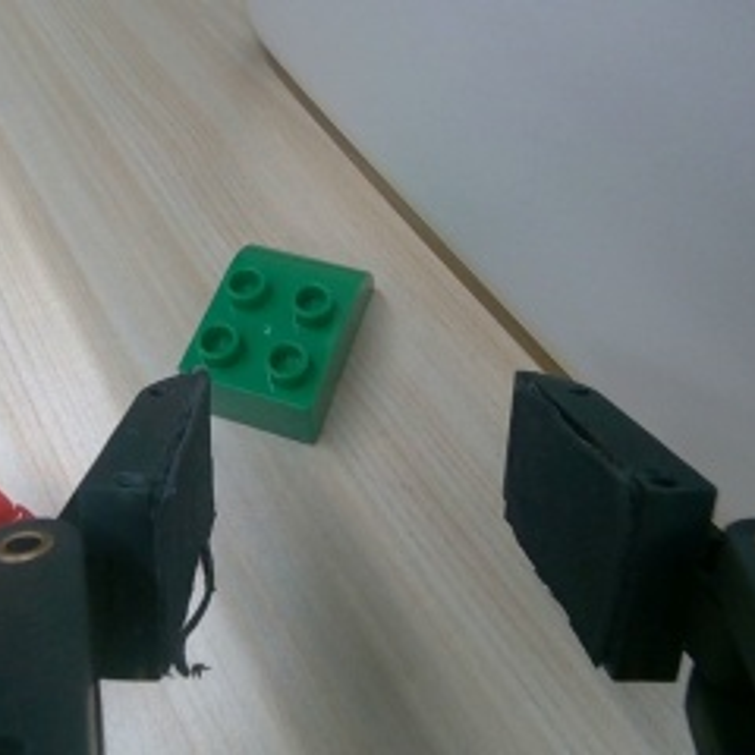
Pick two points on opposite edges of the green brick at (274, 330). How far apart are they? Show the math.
Actual size: about 4.1 cm
Edge pixels: (241, 420), (301, 258)
Size in pixels = sqrt((301 - 241)^2 + (420 - 258)^2) = 173 px
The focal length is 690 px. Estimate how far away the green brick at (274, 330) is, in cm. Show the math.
Depth = focal length * actual size / size in pixels = 690 * 4.1 / 173 = 16.4 cm
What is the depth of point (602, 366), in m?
0.140
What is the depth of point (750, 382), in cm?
10.6
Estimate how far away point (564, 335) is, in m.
0.146
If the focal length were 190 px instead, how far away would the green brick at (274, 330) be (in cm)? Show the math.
Depth = focal length * actual size / size in pixels = 190 * 4.1 / 173 = 4.5 cm
